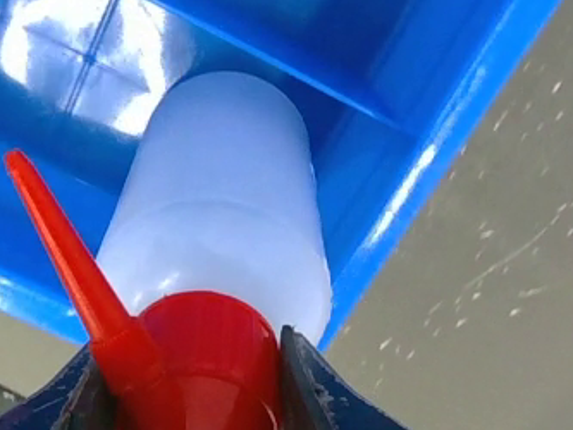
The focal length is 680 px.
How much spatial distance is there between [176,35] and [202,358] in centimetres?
14.7

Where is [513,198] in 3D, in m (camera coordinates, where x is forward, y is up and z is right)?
(0.273, 0.006, 0.088)

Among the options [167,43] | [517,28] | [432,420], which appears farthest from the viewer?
[432,420]

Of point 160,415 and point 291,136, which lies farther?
point 291,136

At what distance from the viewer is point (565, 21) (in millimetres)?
249

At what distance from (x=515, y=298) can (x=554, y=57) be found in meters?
0.10

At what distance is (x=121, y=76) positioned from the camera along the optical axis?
0.24 metres

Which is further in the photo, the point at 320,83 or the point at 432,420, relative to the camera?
the point at 432,420

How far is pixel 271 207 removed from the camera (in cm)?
16.0

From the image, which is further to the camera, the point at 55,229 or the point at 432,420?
the point at 432,420

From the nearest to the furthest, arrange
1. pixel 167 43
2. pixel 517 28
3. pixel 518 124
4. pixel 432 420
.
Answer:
1. pixel 517 28
2. pixel 167 43
3. pixel 518 124
4. pixel 432 420

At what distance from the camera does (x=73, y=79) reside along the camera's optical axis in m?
0.24

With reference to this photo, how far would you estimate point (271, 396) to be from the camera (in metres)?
0.13

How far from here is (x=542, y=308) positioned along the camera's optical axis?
29.3 centimetres

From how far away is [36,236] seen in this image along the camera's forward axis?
0.671ft

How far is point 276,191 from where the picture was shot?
167 millimetres

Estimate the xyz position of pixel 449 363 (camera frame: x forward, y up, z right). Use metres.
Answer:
(0.301, -0.066, 0.071)

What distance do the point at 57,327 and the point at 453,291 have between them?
16.7 cm

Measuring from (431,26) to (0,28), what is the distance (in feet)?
0.47

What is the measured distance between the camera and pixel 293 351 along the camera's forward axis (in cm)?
12.7

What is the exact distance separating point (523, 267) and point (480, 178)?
0.149 feet

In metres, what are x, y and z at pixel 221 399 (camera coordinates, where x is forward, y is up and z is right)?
(0.117, -0.033, -0.012)

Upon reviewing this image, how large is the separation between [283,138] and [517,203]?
0.12 metres
